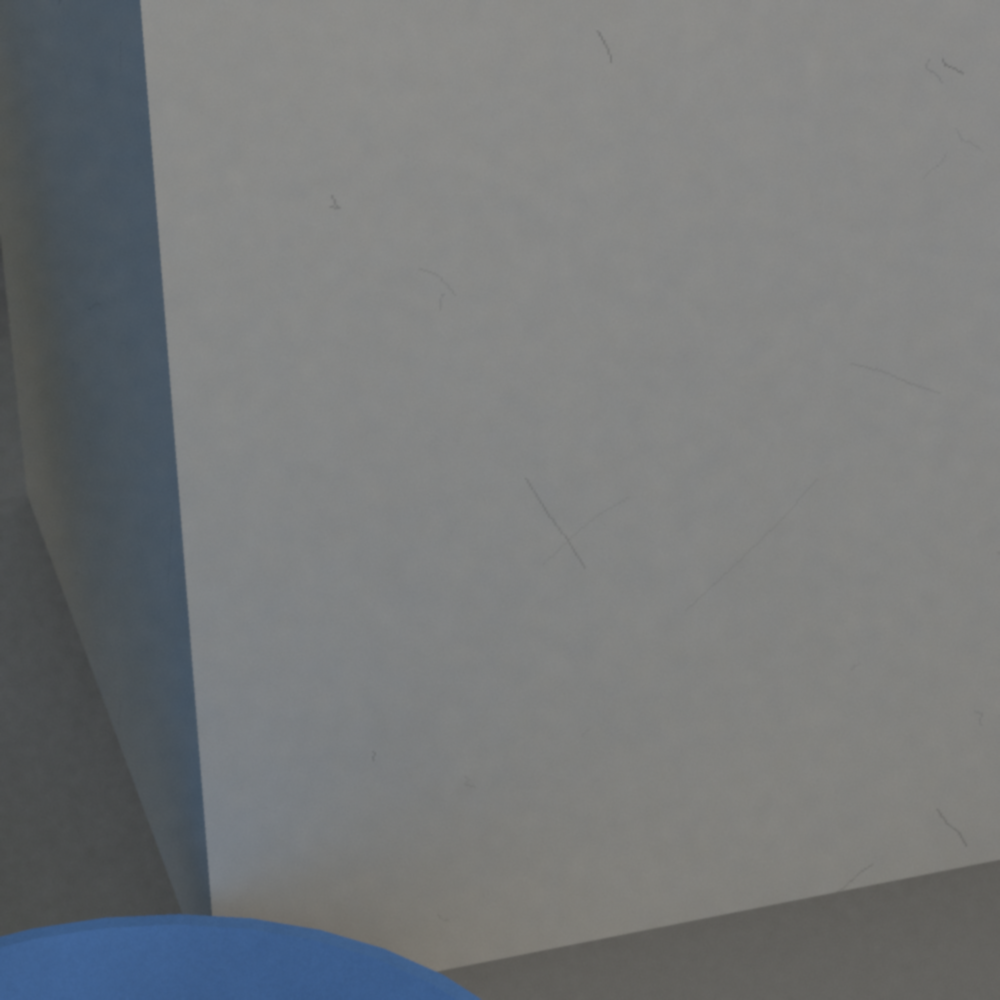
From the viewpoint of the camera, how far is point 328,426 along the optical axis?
0.538 meters

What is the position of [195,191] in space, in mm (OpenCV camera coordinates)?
(-47, -47, 512)

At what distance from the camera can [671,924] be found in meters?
0.606

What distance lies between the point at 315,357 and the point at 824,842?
144 mm

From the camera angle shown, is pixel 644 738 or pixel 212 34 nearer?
pixel 212 34

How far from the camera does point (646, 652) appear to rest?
1.891 feet

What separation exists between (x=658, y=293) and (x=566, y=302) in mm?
16

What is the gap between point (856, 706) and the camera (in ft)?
1.952

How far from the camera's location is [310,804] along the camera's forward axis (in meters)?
0.571

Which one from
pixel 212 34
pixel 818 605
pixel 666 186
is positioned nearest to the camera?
pixel 212 34

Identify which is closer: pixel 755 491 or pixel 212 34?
pixel 212 34

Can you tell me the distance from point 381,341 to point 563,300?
0.031 m

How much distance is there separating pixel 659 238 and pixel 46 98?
136 mm

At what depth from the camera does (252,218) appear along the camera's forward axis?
517 mm

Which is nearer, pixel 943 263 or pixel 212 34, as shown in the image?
pixel 212 34

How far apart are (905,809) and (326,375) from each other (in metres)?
0.147

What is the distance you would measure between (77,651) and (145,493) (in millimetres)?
129

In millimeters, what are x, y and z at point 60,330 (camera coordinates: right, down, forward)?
(-85, -33, 649)

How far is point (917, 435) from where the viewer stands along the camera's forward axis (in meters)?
0.572

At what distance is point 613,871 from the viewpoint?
59.6 cm

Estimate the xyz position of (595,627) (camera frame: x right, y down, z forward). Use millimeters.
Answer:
(16, 22, 571)

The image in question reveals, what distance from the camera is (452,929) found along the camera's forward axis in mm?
592

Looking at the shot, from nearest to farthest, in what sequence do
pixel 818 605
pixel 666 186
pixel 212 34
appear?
pixel 212 34 → pixel 666 186 → pixel 818 605
